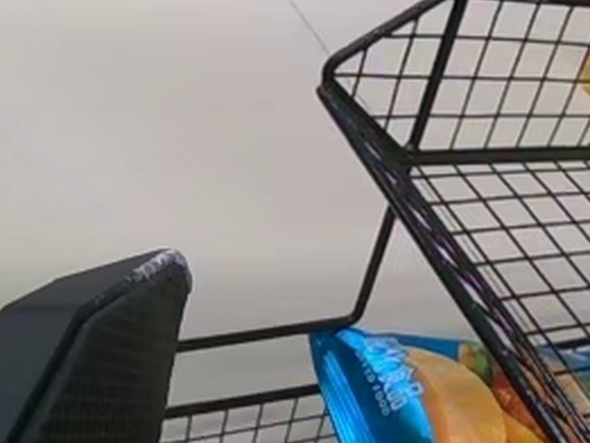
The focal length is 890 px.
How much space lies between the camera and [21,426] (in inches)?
2.67

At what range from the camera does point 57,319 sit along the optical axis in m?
0.079

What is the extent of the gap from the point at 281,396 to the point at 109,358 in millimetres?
211

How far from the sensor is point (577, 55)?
668 millimetres

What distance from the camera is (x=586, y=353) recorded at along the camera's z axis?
285 millimetres

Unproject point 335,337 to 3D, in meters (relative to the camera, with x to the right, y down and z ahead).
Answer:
(0.014, 0.038, 0.284)

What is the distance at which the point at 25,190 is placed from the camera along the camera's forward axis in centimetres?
43.6

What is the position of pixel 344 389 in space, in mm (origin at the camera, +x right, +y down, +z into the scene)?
(16, 52, 275)

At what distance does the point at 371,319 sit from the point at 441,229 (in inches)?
7.34

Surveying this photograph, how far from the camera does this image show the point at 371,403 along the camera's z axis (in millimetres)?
269

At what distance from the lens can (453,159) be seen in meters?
0.254

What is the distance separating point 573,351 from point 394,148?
10.5 cm

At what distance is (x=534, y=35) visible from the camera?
0.685 metres

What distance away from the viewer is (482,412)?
257 mm

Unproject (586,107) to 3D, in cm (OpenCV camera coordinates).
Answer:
(20.7, -8.0, 60.2)
